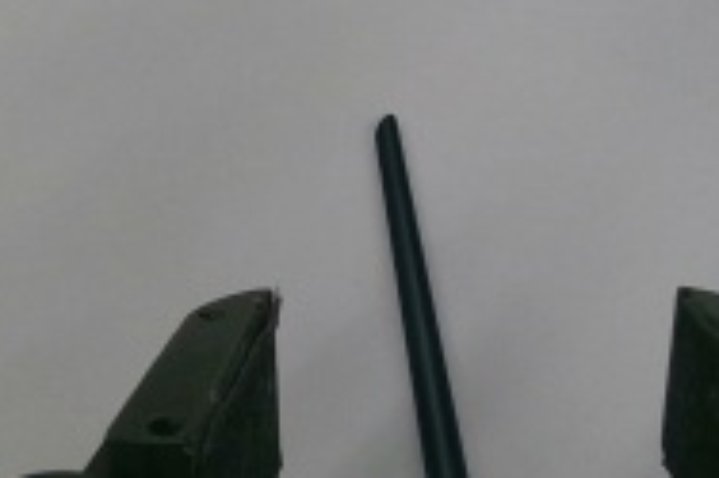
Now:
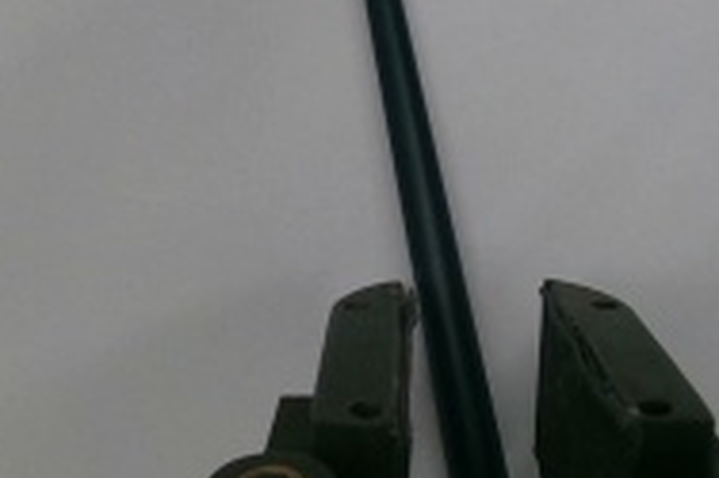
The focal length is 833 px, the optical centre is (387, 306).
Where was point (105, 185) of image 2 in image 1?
[178, 318]
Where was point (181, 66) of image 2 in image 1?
[241, 232]
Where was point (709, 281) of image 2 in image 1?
[636, 404]
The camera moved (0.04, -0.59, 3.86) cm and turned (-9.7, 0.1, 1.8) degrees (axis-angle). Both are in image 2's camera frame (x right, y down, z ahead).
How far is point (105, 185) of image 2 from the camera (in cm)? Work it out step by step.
Same point in image 1: (178, 318)
Lens distortion: small
Without the rotation = (178, 318) rotated by (9.7, -0.1, -1.8) degrees = (172, 183)
Disparity in x = 172 - 105 = 67 px
Pixels from centre = 172 - 387 = -215 px
Depth = (focal length * move right - pixels from centre * move ahead) / disparity = (833 * 0.04 - (-215) * 3.86) / 67 = (33.32 - (-829.9)) / 67 = 863.22 / 67 = 12.9 cm
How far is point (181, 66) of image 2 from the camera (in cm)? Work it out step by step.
Same point in image 1: (241, 232)
Lens distortion: small
Without the rotation = (241, 232) rotated by (9.7, -0.1, -1.8) degrees = (231, 91)
Disparity in x = 231 - 181 = 50 px
Pixels from centre = 231 - 387 = -156 px
Depth = (focal length * move right - pixels from centre * move ahead) / disparity = (833 * 0.04 - (-156) * 3.86) / 50 = (33.32 - (-602.16)) / 50 = 635.48 / 50 = 12.7 cm
